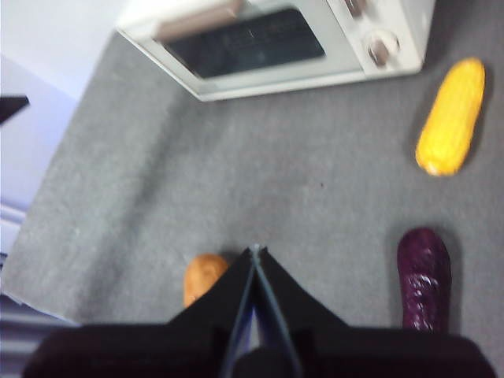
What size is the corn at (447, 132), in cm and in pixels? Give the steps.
Physical size: about 13.2 cm
Opposite edges: (431, 174), (478, 59)
Apparent size = sqrt((478 - 431)^2 + (174 - 59)^2) = 124 px
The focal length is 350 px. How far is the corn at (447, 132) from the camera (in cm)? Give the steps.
Depth = focal length * physical size / apparent size = 350 * 13.2 / 124 = 37.3 cm
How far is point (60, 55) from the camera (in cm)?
128.1
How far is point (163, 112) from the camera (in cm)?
71.6
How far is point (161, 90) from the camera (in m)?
0.754
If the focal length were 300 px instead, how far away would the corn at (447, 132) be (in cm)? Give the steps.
Depth = focal length * physical size / apparent size = 300 * 13.2 / 124 = 31.9 cm
